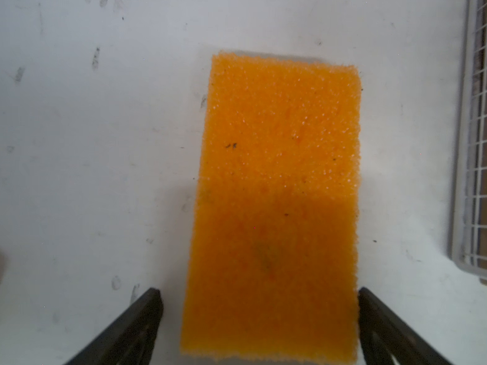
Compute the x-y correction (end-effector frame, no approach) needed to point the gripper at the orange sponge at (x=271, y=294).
0.3 inches to the right, 0.5 inches up

